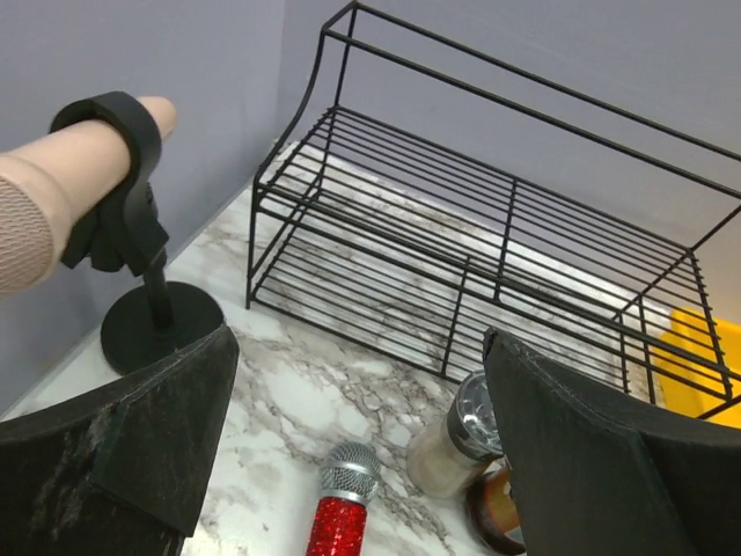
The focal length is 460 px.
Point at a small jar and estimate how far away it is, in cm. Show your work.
Position in the image: (454, 451)
Edges: (439, 419), (489, 464)
Apparent size = √((489 - 439)² + (464 - 419)²) = 67 px
True size ≈ 4.9 cm
Distance from the camera = focal length × true size / apparent size = 460 × 4.9 / 67 = 33.6 cm
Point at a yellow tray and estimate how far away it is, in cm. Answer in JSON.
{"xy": [686, 400], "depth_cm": 48.9}
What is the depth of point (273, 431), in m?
0.401
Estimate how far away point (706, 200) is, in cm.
53.0
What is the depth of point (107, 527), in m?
0.080
